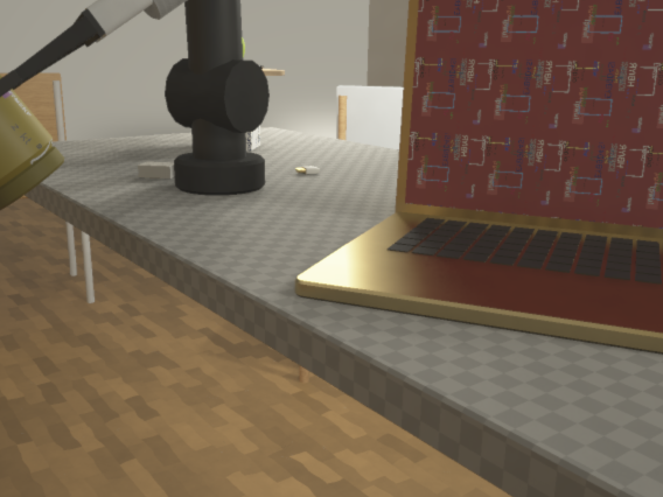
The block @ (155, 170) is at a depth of 0.864 m.
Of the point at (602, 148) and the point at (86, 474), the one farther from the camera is the point at (86, 474).
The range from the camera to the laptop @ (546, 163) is 0.600 m.
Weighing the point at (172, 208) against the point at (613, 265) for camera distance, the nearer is the point at (613, 265).
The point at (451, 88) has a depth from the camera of 0.621 m.
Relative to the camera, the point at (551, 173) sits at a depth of 0.600 m.
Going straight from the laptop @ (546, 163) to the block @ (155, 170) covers 0.472 m.
